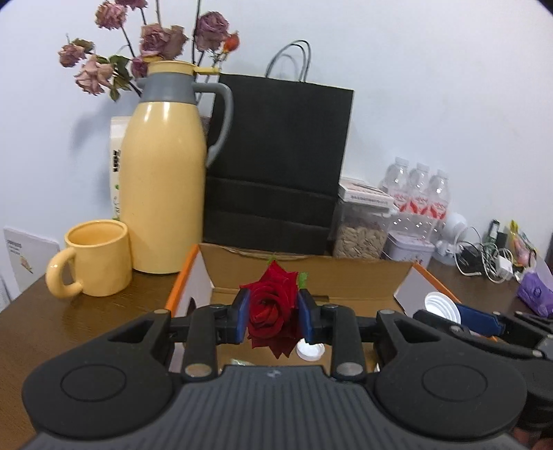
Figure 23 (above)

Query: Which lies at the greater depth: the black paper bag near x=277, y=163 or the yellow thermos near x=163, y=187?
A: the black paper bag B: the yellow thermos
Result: A
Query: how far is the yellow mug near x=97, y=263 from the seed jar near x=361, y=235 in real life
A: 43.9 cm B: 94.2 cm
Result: A
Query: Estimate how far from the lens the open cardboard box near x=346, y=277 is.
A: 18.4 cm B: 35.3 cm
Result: B
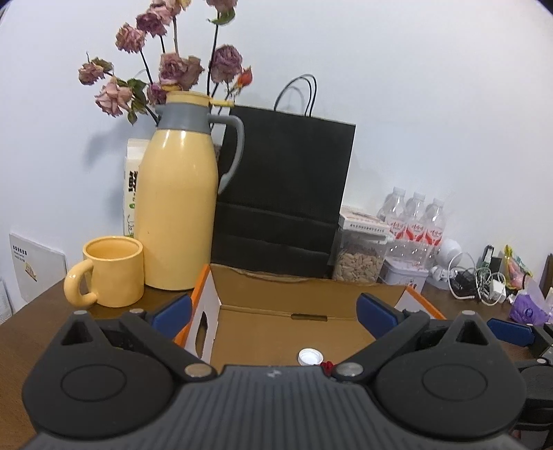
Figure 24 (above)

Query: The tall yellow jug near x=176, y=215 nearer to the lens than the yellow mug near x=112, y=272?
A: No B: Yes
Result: A
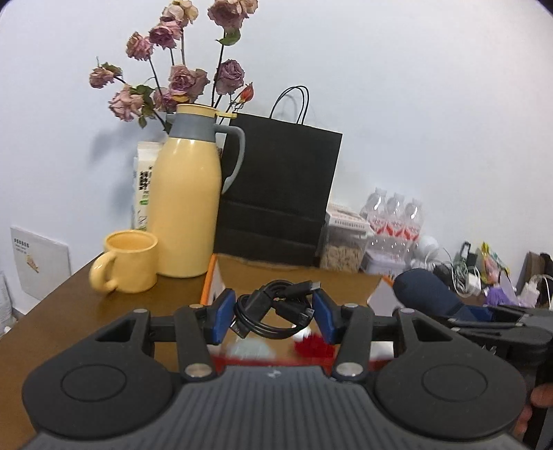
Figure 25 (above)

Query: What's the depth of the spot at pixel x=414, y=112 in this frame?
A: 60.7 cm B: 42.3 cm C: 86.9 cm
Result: A
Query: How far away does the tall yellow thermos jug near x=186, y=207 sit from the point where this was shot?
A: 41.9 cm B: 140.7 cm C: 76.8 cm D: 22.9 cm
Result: A
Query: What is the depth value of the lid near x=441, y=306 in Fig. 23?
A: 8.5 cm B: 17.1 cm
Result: B
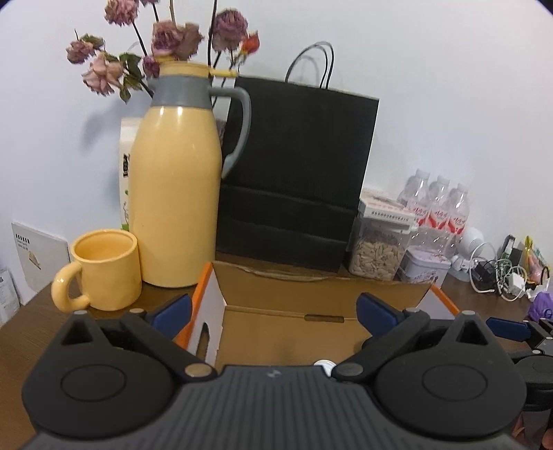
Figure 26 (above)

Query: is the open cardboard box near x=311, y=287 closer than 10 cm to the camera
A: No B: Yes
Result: A
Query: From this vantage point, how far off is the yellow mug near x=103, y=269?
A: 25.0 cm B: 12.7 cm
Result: A
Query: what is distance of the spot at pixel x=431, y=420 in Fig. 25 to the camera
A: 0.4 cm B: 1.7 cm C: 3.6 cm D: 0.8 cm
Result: C
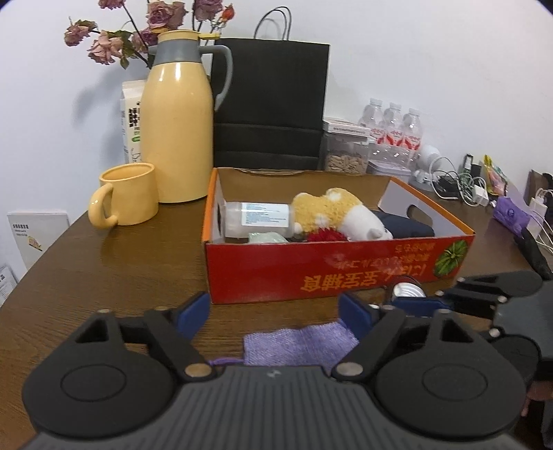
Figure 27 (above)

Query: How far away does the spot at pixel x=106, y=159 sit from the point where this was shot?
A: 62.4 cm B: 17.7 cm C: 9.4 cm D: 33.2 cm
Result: A
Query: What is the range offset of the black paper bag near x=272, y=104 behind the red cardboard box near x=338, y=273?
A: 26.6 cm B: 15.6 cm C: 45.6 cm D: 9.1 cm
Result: A
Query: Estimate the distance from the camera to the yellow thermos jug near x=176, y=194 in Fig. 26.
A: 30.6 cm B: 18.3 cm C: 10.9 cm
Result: A
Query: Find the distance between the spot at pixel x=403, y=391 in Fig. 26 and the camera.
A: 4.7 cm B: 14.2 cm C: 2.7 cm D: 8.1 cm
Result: A
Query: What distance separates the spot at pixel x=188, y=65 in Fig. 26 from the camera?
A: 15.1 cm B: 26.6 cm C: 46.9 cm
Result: B
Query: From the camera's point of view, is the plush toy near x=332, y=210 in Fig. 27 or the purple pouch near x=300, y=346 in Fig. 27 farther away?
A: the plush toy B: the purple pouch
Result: A
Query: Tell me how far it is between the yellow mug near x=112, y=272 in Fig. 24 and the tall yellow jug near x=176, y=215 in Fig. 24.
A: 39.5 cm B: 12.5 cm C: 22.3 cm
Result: B
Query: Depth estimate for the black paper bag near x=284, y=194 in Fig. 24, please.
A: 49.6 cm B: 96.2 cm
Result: A
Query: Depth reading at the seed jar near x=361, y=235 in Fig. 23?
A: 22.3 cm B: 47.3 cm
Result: B
